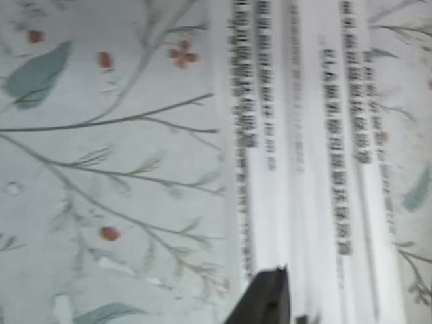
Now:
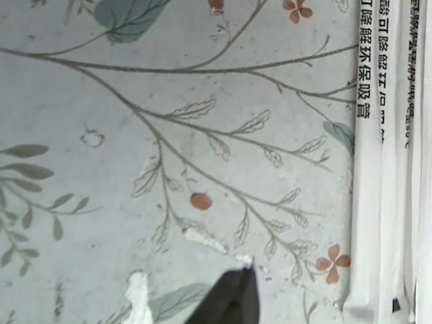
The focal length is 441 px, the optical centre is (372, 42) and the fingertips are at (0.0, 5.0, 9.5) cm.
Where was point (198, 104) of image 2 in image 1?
[98, 152]
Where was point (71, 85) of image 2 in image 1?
out of view
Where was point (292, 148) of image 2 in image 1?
[189, 182]
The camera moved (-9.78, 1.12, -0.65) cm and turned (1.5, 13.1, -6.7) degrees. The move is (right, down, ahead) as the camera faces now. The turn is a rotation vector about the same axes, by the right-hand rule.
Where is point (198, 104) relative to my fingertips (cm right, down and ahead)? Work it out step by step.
Same point in image 1: (98, 152)
Lens distortion: small
Corrected for the turn = (98, 152) rotated by (-1.5, -13.1, 6.7) degrees = (-86, 142)
Shift in x = -86 - 198 = -284 px
Pixels from centre = -86 - 372 = -458 px
Depth = (focal length * move right - pixels from centre * move ahead) / shift = (441 * (-9.78) - (-458) * (-0.65)) / (-284) = (-4312.98 - 297.7) / (-284) = -4610.68 / (-284) = 16.2 cm
Right of the camera ≈ -6.4 cm
Down from the camera ≈ 2.1 cm
From the fingertips = (right, down, depth) - fingertips = (-6.4, 2.1, 16.2) - (0.0, 5.0, 9.5) = (-6.4, -2.9, 6.7) cm
Between the fingers? no
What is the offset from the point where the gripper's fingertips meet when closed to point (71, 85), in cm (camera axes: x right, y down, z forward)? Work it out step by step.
Same point in image 1: out of view, so can't triangulate
Depth by eye ≈ 14.7 cm
Right of the camera = (x - centre x) * depth / focal length = (71 - 372) * 14.7 / 441 = -10.0 cm
Down from the camera = (y - centre y) * depth / focal length = (85 - 42) * 14.7 / 441 = 1.4 cm
From the fingertips = (right, down, depth) - fingertips = (-10.0, 1.4, 14.7) - (0.0, 5.0, 9.5) = (-10.0, -3.6, 5.2) cm
Between the fingers? no
